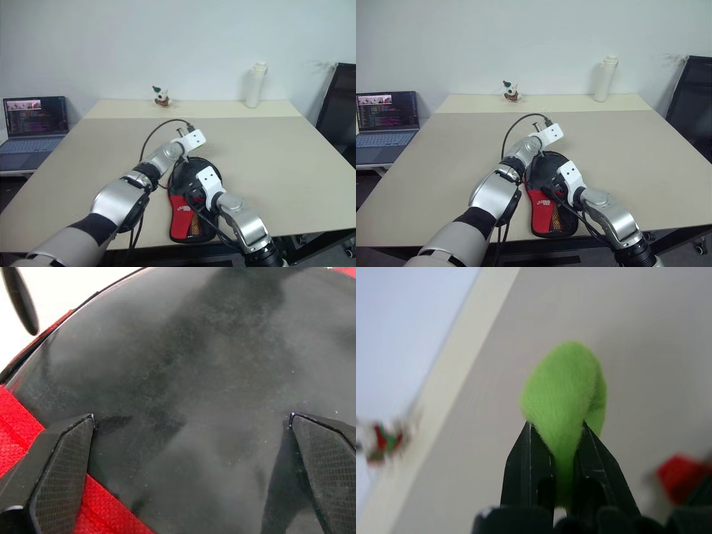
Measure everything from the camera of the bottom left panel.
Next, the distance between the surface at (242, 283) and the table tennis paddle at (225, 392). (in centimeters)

about 5.8 centimetres

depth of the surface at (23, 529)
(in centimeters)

about 6.0 centimetres

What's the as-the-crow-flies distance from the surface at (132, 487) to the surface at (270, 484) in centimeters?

about 4.5 centimetres

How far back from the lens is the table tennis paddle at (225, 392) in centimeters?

about 11.6 centimetres

